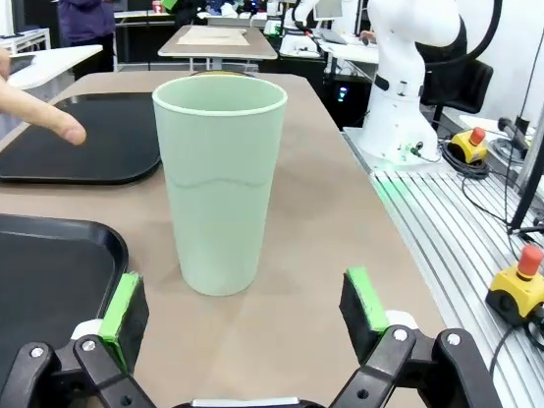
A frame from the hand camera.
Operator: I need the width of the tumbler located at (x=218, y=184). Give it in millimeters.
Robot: 74 mm.
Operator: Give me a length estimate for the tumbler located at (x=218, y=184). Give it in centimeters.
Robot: 17.0 cm.
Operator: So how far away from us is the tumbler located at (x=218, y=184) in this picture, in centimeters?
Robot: 21.5 cm.
